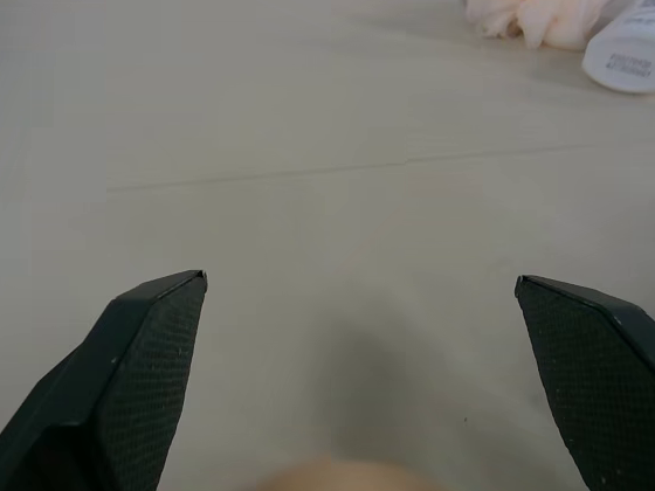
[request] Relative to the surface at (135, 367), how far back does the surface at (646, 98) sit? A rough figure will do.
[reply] 204 mm.
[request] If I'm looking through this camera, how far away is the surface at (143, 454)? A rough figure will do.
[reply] 67 mm.
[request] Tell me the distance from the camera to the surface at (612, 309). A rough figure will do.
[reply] 72 mm.
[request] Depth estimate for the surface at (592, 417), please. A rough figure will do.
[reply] 72 mm.
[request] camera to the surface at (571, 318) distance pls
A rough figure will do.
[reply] 79 mm.
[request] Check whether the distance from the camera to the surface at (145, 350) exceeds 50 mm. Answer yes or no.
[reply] Yes.
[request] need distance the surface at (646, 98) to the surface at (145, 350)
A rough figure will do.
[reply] 311 mm.
